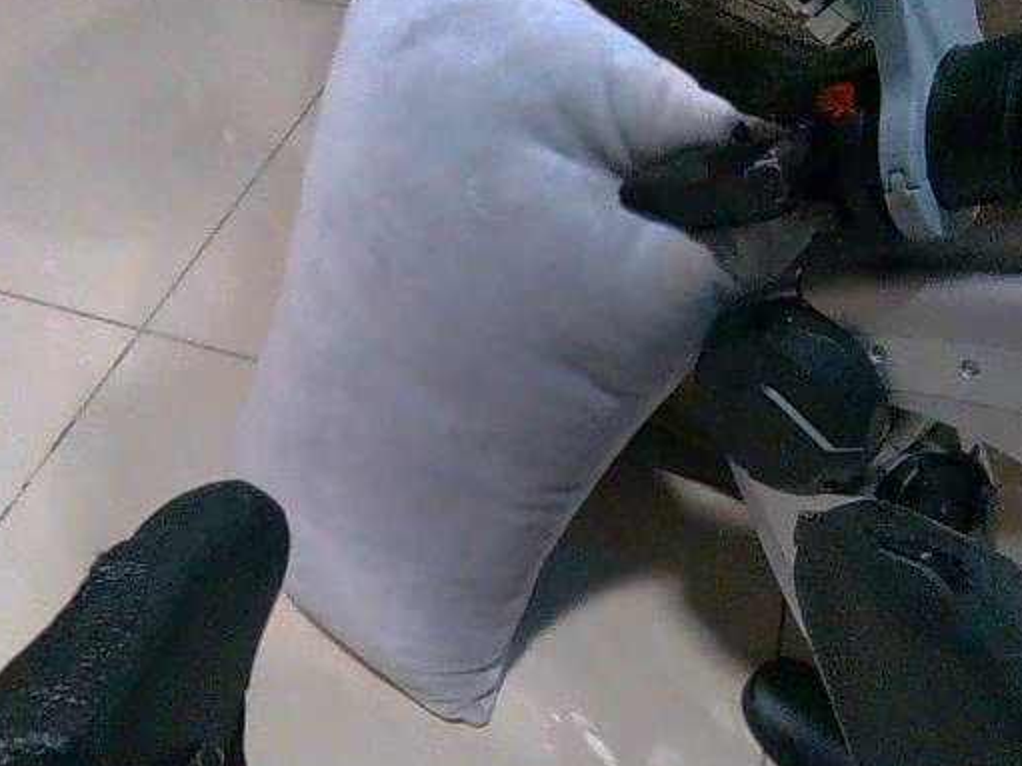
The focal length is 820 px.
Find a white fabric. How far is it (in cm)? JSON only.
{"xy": [485, 325], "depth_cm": 37.3}
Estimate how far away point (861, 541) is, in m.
0.087
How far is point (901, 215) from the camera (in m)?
0.258
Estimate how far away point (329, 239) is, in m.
0.406
